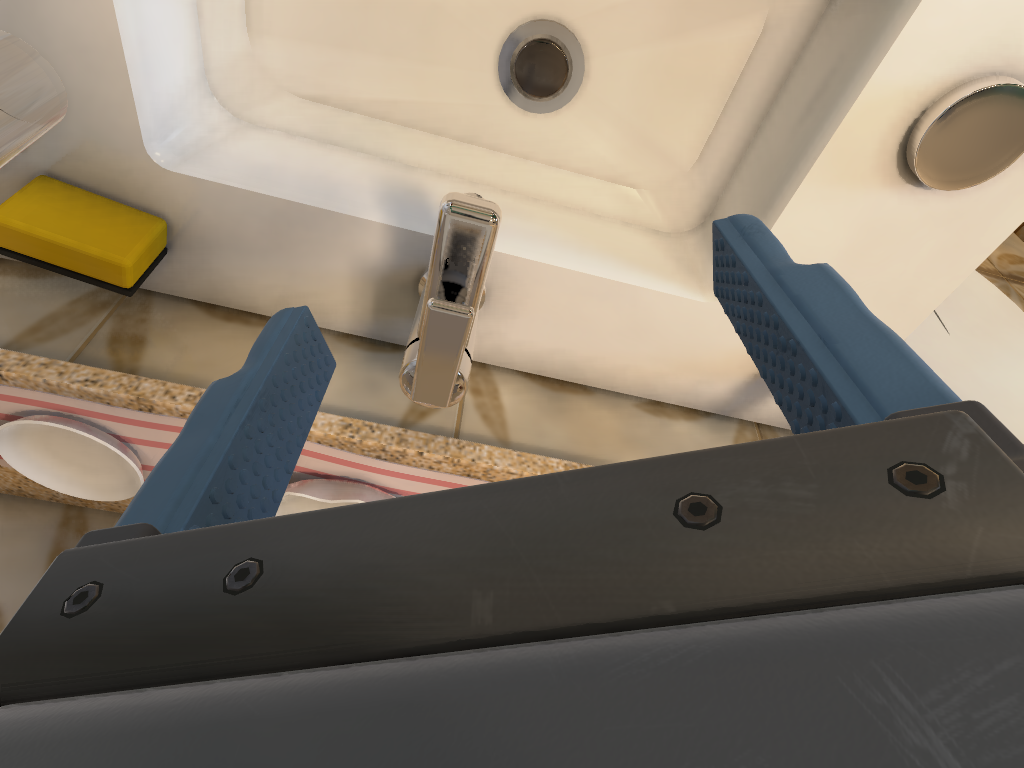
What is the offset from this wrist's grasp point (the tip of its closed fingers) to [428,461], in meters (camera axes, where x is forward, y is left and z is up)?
(0.303, 0.064, -0.083)

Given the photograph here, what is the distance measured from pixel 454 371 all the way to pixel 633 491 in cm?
31.6

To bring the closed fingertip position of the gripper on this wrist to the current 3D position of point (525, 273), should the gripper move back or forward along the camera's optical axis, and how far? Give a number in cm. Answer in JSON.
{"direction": "forward", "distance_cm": 32.1}

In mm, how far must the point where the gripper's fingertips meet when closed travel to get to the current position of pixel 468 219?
205

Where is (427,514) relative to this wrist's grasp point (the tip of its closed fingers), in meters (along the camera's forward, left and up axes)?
(-0.084, 0.009, -0.037)

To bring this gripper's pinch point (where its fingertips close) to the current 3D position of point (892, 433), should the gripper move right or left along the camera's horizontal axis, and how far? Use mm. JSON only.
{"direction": "right", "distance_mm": 41}

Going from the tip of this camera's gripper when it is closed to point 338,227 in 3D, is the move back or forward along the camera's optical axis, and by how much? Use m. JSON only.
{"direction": "forward", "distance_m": 0.300}

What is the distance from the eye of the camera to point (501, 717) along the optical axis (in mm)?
47

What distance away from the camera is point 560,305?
494 mm

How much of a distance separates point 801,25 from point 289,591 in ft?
1.59

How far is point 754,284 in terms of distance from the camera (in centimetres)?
11.4

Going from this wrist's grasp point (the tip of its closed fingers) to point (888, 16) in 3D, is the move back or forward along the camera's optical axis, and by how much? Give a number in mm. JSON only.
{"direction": "forward", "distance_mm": 191}

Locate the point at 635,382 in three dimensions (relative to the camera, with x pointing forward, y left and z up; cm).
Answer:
(55.6, -11.8, 0.1)

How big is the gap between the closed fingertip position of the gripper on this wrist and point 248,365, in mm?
65

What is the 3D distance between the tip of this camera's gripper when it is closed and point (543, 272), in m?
0.33

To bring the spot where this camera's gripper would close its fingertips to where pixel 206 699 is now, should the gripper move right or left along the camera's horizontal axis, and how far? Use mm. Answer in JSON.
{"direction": "left", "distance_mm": 28}

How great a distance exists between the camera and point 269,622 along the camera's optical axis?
0.197 feet

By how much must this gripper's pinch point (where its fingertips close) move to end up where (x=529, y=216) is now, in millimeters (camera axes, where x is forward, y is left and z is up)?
(333, -15, 117)

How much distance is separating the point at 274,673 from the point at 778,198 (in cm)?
45.4

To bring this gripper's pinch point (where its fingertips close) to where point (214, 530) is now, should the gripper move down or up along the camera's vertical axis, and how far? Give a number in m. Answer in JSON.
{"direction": "down", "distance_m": 0.041}
